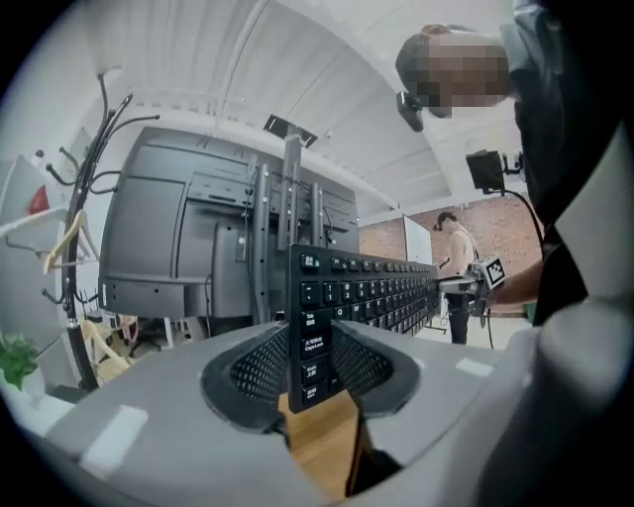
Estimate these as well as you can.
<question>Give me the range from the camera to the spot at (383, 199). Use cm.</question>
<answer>336.7 cm</answer>
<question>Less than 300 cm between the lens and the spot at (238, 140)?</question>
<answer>yep</answer>
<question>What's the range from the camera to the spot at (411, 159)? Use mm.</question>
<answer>2081 mm</answer>
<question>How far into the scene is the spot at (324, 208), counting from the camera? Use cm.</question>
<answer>64.4 cm</answer>
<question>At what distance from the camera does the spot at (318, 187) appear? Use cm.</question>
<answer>56.8 cm</answer>
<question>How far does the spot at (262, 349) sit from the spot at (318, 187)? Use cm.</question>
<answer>59.0 cm</answer>
